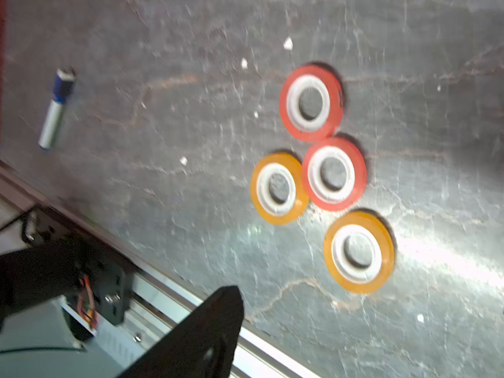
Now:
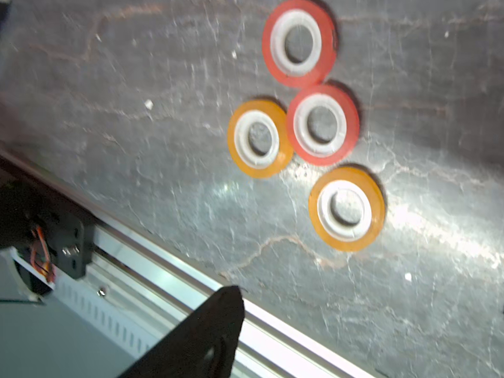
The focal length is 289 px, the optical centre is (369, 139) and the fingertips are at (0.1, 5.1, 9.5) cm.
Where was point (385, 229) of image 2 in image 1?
[395, 270]
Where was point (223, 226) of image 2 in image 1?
[247, 271]
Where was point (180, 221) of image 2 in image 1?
[208, 267]
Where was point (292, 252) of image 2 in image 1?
[310, 295]
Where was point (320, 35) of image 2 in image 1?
[328, 95]
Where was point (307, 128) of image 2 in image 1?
[320, 177]
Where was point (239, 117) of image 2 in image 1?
[260, 169]
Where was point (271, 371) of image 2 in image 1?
out of view
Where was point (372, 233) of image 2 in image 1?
[383, 274]
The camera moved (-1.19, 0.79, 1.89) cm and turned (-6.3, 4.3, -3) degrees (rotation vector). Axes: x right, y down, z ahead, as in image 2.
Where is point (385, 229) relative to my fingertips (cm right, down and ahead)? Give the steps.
In image 1: (395, 270)
Lens distortion: small
Corrected for the turn = (395, 270) rotated by (6.3, -4.3, 3) degrees = (367, 234)
Parallax in x = 367 - 385 = -18 px
Pixels from centre = 367 - 369 = -2 px
Depth = (focal length * move right - pixels from centre * move ahead) / parallax = (289 * (-1.19) - (-2) * 1.89) / (-18) = (-343.91 - (-3.78)) / (-18) = -340.13 / (-18) = 18.9 cm
Right of the camera ~ 1.0 cm
Down from the camera ~ 5.5 cm
From the fingertips = (right, down, depth) - fingertips = (1.0, 5.5, 18.9) - (0.1, 5.1, 9.5) = (0.9, 0.4, 9.4) cm
Would the fingertips close on that exact spot? no
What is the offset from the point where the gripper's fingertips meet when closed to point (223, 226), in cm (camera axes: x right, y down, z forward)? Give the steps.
In image 1: (247, 271)
Lens distortion: small
Corrected for the turn = (247, 271) rotated by (6.3, -4.3, 3) degrees = (220, 231)
Parallax in y = 231 - 226 = 5 px, too small to triangulate
Depth by eye ~ 24.3 cm
Right of the camera ~ -12.3 cm
Down from the camera ~ 6.9 cm
From the fingertips = (right, down, depth) - fingertips = (-12.3, 6.9, 24.3) - (0.1, 5.1, 9.5) = (-12.4, 1.8, 14.8) cm
Would the fingertips close on that exact spot? no
